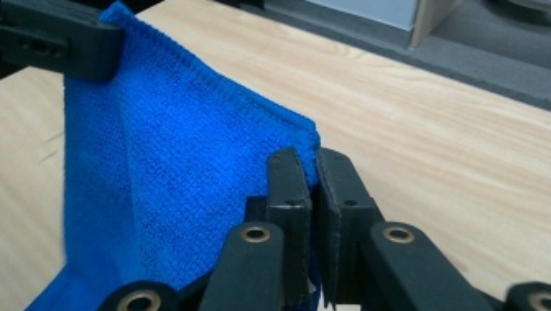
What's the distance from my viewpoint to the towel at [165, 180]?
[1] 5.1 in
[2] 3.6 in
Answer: 1
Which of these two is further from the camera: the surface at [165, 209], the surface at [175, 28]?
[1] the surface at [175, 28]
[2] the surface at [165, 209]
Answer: 1
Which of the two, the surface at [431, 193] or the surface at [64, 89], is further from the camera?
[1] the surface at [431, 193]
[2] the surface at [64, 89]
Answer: 1
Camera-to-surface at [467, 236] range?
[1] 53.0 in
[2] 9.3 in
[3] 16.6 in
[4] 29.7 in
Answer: 2
